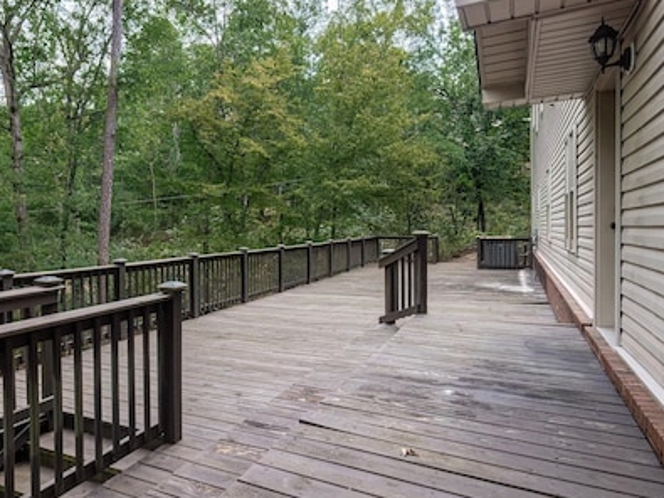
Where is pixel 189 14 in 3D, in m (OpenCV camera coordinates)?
(-3.94, -6.44, 13.15)

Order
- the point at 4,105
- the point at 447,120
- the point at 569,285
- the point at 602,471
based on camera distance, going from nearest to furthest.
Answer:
the point at 602,471 < the point at 569,285 < the point at 4,105 < the point at 447,120

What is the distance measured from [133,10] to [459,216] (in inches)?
605

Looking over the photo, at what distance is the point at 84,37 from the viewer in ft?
37.5

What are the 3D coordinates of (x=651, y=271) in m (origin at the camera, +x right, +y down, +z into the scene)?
(1.74, 0.12, 3.06)

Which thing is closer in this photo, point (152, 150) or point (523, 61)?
point (523, 61)

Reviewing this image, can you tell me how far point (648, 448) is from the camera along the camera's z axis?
2.58m

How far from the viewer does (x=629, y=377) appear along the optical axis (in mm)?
3294

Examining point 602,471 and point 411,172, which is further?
point 411,172

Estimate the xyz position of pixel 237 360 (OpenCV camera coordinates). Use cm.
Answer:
(-92, 107, 479)

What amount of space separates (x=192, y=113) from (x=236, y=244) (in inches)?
158

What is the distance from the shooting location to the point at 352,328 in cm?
620

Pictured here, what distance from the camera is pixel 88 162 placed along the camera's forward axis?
40.9ft

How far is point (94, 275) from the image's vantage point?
5101 mm

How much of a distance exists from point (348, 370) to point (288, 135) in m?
10.8

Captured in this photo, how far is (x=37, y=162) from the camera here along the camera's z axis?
10659mm

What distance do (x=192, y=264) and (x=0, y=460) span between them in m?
3.89

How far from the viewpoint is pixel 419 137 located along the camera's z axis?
18487mm

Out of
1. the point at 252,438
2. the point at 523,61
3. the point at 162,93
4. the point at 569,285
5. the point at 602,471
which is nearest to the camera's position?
the point at 602,471

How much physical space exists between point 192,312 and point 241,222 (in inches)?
326

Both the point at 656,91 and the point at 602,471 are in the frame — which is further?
the point at 656,91

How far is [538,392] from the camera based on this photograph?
133 inches

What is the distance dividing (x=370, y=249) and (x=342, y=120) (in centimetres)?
419
